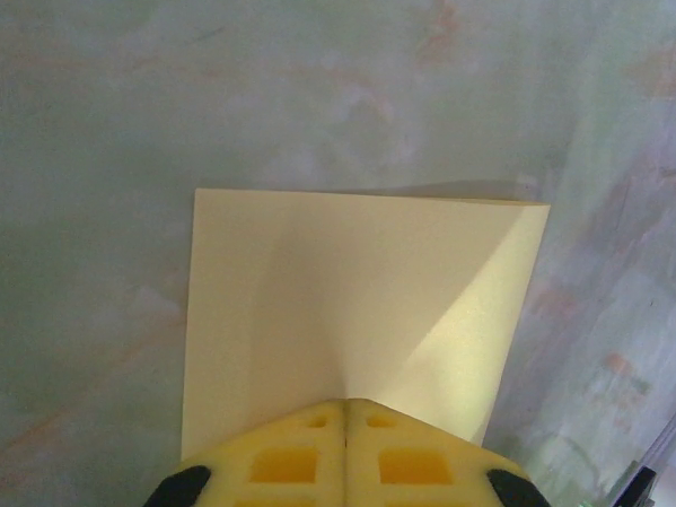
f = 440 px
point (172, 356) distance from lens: 0.065 m
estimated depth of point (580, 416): 0.220 m
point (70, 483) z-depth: 0.061 m
